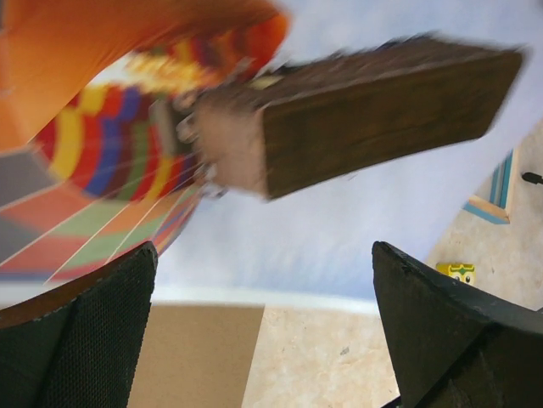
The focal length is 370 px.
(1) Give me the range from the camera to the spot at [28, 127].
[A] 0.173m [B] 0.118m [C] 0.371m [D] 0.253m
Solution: [D] 0.253m
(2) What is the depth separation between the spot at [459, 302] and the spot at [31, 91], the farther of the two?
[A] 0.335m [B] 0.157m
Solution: [B] 0.157m
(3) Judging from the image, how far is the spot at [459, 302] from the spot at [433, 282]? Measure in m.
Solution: 0.014m.
